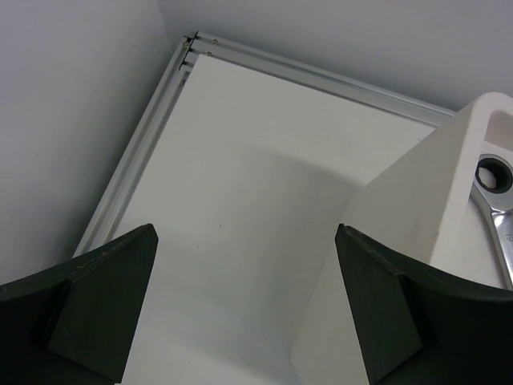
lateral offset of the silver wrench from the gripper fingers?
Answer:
18.1 cm right
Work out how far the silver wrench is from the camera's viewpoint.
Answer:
roughly 23.0 cm
